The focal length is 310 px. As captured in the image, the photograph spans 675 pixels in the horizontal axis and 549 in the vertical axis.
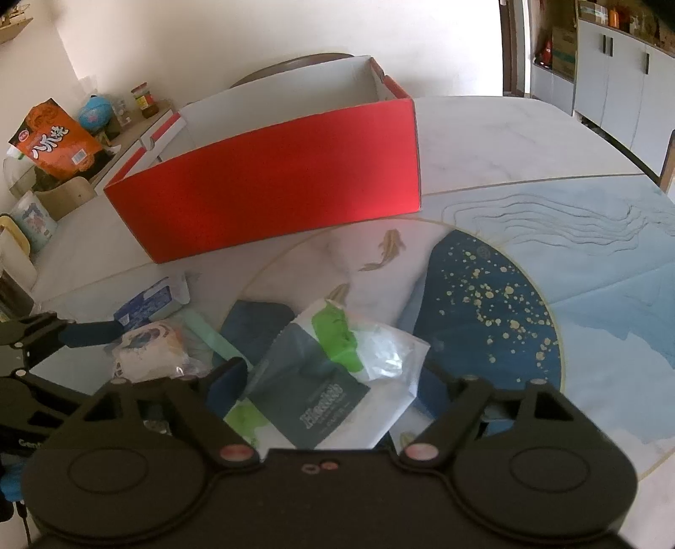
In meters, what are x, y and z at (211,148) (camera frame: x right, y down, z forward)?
(-0.089, -0.105, 0.209)

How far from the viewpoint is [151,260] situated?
31.9cm

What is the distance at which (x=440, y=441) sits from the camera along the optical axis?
5.9 centimetres

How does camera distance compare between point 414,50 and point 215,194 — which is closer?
point 215,194

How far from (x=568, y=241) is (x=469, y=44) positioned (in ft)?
3.640

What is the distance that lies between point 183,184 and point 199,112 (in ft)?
0.703

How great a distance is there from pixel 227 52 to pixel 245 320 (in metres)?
1.075

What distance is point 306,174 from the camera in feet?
0.769

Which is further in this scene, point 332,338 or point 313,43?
point 313,43

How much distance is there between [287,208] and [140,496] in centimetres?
24.7

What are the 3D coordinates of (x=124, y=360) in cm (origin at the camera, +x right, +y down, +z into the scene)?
(-13.1, 4.6, 16.6)

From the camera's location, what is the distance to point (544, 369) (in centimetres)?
15.9

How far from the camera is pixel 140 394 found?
0.075 m

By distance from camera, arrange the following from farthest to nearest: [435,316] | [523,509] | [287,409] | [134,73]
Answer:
[134,73], [435,316], [287,409], [523,509]

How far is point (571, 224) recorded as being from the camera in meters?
0.224

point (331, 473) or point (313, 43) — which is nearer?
point (331, 473)

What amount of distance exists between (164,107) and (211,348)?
1143 mm

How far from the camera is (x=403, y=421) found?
165 mm

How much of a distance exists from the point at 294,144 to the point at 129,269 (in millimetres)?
254

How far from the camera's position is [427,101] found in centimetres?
44.1

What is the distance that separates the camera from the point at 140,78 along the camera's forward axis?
82.1 centimetres

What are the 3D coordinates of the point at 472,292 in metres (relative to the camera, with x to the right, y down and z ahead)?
(0.101, 0.002, 0.208)

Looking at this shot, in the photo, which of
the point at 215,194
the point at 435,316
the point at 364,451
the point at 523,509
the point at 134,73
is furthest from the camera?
the point at 134,73
